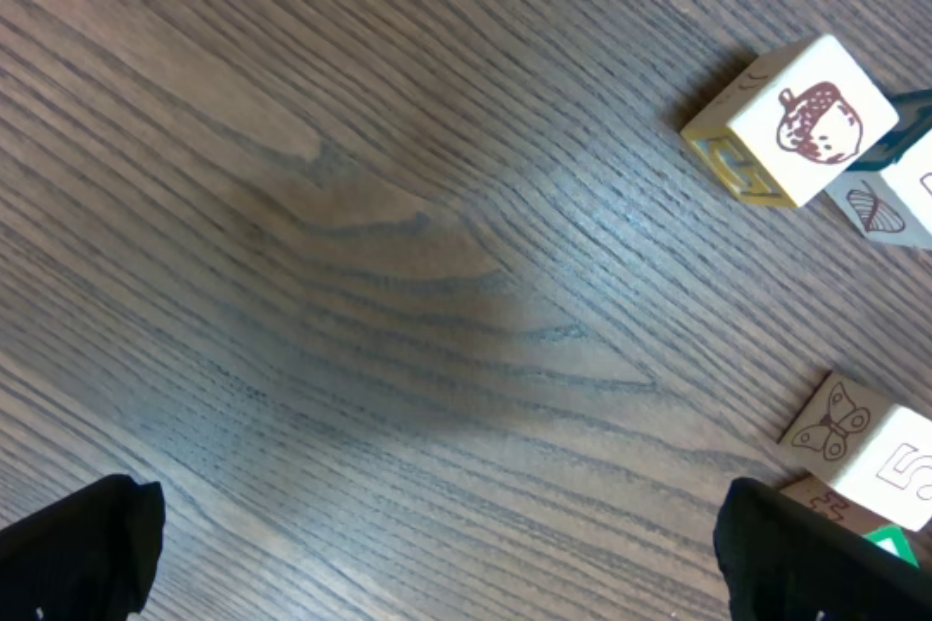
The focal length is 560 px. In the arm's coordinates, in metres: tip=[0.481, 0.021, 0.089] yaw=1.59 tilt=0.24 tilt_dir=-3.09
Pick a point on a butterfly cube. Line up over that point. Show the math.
Butterfly cube: at (882, 454)
Where the gripper would land: (419, 354)
Gap right in the picture ≈ 0.133 m
Gap up in the picture ≈ -0.019 m
Picture right, in the arm's axes = (cos(yaw), sin(yaw)) = (cos(1.59), sin(1.59)) = (-0.019, 1.000)
Picture up, in the arm's axes = (-sin(yaw), cos(yaw)) = (-1.000, -0.019)
Move = gap right × picture right + gap up × picture up = 0.133 × (-0.019, 1.000) + (-0.019) × (-1.000, -0.019) = (0.016, 0.133) m
Goal = tip + move = (0.481, 0.021) + (0.016, 0.133) = (0.497, 0.154) m
Distance to move = √(0.016² + 0.133²) = 0.134 m
Already lined up (within 0.02 m)? 0.134 ≥ 0.02, so no
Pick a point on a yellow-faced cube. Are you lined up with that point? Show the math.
Yellow-faced cube: at (801, 114)
Where the gripper would land: (419, 354)
Gap right in the picture ≈ 0.093 m
Gap up in the picture ≈ 0.073 m
Picture right, in the arm's axes = (cos(yaw), sin(yaw)) = (cos(1.59), sin(1.59)) = (-0.019, 1.000)
Picture up, in the arm's axes = (-sin(yaw), cos(yaw)) = (-1.000, -0.019)
Move = gap right × picture right + gap up × picture up = 0.093 × (-0.019, 1.000) + 0.073 × (-1.000, -0.019) = (-0.075, 0.092) m
Goal = tip + move = (0.481, 0.021) + (-0.075, 0.092) = (0.406, 0.113) m
Distance to move = √((-0.075)² + 0.092²) = 0.119 m
Lined up (within 0.02 m)? 0.119 ≥ 0.02, so no
